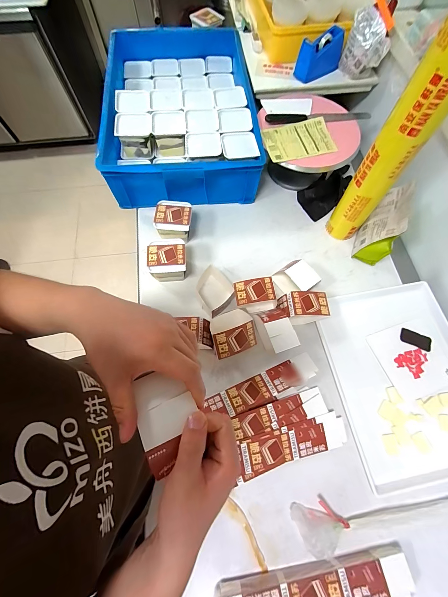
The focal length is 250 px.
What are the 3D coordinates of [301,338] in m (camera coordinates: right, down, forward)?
(0.198, 0.104, 0.654)

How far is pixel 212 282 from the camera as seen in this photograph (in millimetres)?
695

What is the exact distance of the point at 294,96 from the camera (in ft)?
2.559

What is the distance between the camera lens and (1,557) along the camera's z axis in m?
0.181

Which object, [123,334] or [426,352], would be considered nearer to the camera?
[123,334]

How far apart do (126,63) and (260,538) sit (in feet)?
4.673

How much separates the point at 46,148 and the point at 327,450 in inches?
105.21

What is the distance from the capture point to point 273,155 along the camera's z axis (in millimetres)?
693

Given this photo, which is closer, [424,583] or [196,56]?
[424,583]

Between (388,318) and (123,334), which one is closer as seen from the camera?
(123,334)

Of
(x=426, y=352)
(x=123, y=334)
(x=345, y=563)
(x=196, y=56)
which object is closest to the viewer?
(x=123, y=334)

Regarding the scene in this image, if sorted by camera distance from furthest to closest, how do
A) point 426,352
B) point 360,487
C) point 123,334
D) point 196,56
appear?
point 196,56
point 426,352
point 360,487
point 123,334

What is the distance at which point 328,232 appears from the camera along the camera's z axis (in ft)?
2.505

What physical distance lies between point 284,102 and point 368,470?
3.242ft

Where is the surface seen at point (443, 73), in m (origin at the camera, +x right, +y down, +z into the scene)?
(0.326, -0.336, 0.379)

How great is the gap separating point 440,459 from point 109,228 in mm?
1939

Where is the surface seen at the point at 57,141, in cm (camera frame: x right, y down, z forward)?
(-131.7, -124.7, 201.9)

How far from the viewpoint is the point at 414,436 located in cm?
55.7

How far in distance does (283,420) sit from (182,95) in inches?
36.04

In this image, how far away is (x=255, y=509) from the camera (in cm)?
51.4

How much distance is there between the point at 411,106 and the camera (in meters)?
0.432

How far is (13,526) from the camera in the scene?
0.196m

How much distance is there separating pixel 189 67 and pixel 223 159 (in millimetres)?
563
